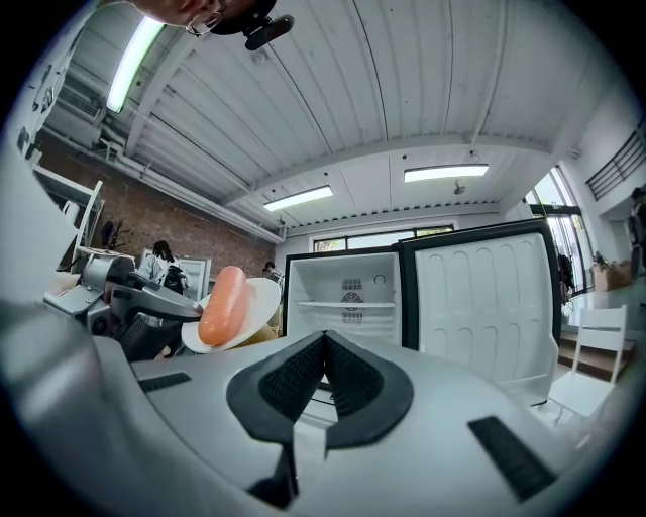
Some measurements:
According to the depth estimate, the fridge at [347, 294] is 0.64 metres from the camera.
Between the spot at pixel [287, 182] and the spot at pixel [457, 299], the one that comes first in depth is the spot at pixel [457, 299].
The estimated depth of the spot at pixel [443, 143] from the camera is 1.21 metres.
